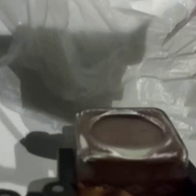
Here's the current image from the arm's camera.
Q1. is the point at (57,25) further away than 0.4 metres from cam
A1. no

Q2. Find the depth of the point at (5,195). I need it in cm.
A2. 11.3 centimetres

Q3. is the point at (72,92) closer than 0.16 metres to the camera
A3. no

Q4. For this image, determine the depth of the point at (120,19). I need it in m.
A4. 0.218 metres

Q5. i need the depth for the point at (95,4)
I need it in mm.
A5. 215 millimetres

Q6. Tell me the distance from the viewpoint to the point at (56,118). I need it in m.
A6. 0.256 metres

